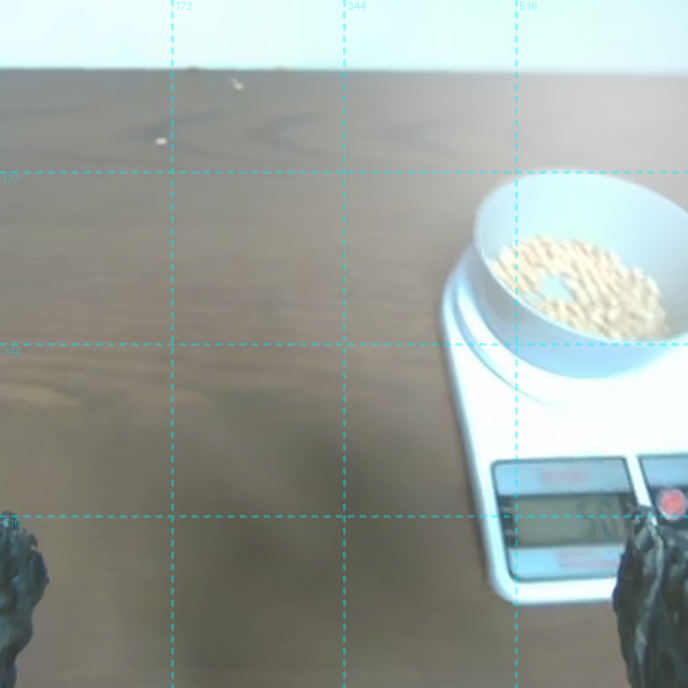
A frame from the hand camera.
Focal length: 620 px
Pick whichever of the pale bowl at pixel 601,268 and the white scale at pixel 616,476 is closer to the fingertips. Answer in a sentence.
Of the pale bowl at pixel 601,268 and the white scale at pixel 616,476, the one closer to the gripper's fingertips is the white scale.

